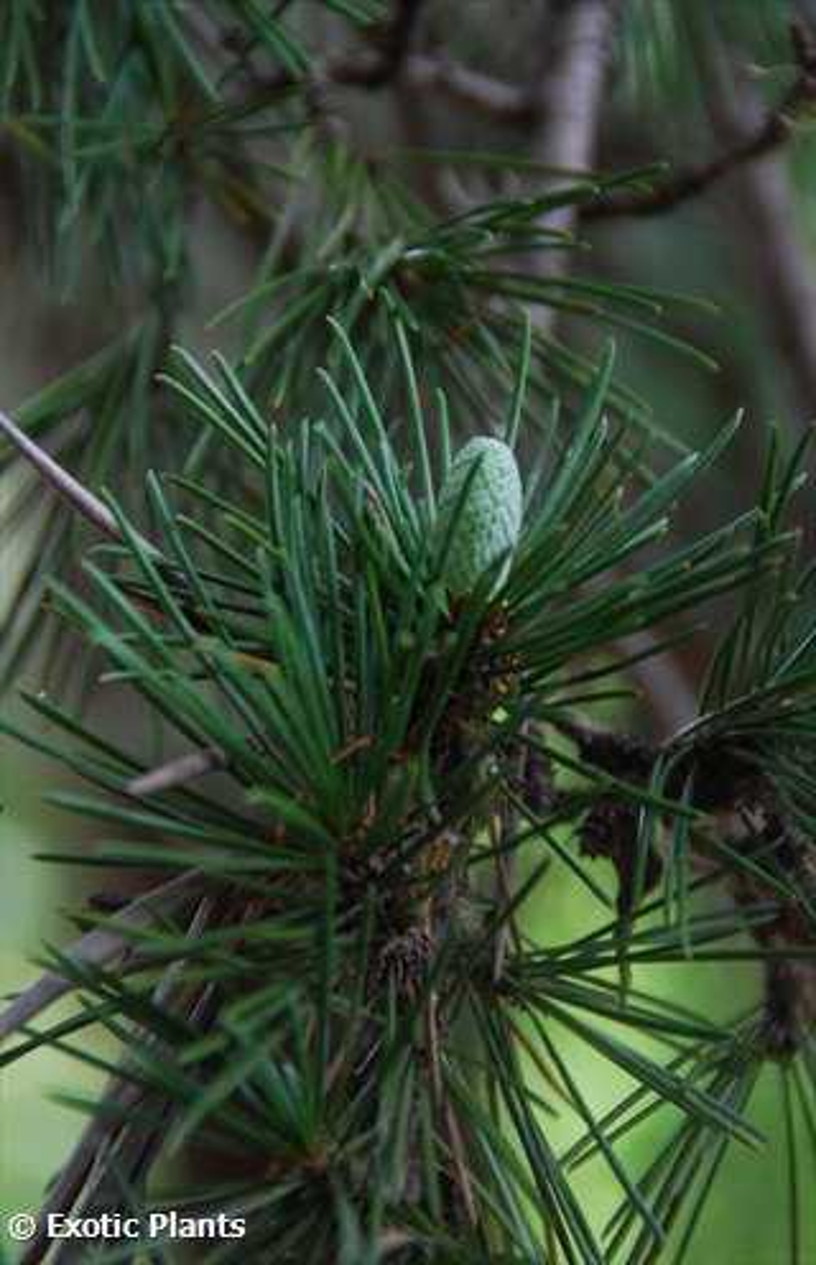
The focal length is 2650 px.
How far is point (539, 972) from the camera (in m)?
0.262
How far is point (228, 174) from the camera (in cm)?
37.2
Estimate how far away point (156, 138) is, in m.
0.344
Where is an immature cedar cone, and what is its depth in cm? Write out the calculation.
Pixel: (480, 511)
Endpoints: (465, 592), (490, 439)
Size in the image = √((490 - 465)² + (592 - 439)²) = 155 px
True size ≈ 1.5 cm
Distance = focal length · true size / size in the image = 2650 · 1.5 / 155 = 25.6 cm
